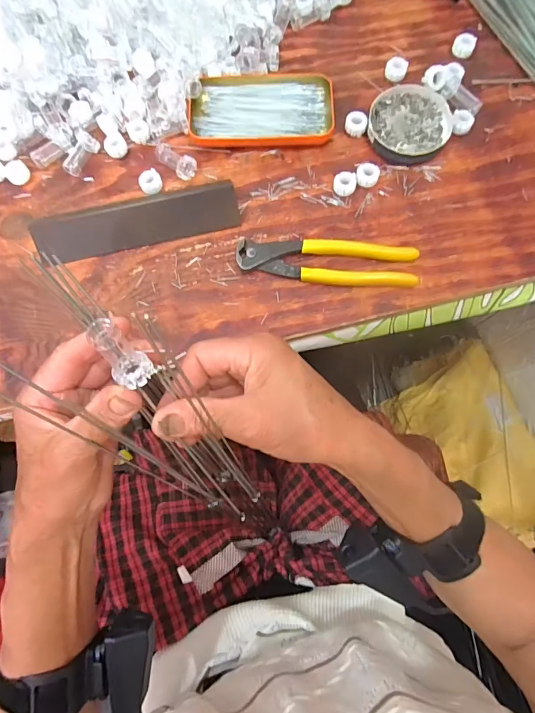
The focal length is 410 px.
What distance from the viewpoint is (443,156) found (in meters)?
0.414

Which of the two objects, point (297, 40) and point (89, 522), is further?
point (297, 40)

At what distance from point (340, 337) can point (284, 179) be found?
0.559 feet

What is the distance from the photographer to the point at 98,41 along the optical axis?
41.0cm

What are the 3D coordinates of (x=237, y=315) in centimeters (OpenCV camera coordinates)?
(-2.8, -3.8, 38.1)

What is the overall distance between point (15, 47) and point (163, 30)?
0.150 metres

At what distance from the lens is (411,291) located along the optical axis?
380 millimetres

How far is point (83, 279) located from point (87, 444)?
0.679 feet

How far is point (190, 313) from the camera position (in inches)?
15.08

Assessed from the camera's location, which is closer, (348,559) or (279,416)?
(279,416)

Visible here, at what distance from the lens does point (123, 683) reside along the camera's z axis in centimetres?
29.7

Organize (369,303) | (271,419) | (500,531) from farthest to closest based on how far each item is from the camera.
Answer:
1. (369,303)
2. (500,531)
3. (271,419)

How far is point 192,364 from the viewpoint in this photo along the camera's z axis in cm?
25.6

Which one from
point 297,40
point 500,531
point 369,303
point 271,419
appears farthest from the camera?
point 297,40

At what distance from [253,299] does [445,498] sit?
0.228 metres

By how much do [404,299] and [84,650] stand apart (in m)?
0.378

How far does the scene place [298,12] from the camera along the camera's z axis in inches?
17.73

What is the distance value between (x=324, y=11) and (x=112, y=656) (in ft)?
2.105

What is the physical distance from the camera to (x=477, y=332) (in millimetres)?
1081

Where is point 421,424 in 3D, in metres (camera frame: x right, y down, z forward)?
(0.365, 0.161, 0.961)

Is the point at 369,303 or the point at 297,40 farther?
the point at 297,40

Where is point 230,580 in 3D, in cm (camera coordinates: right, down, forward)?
(-4.0, 24.1, 43.7)

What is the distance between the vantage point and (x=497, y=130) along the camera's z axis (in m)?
0.423
